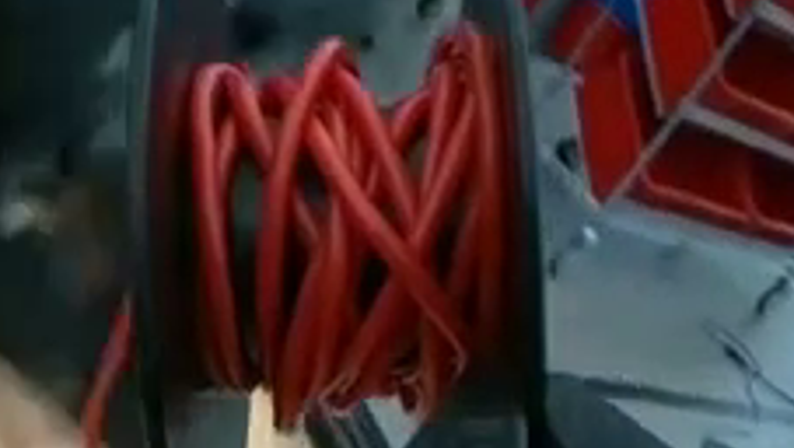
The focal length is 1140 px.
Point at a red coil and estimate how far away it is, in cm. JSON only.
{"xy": [365, 306], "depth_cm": 11.8}
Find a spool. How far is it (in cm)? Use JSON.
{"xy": [194, 414], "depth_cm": 11.5}
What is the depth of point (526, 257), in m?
0.11
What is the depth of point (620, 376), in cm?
289.2
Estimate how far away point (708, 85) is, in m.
3.09
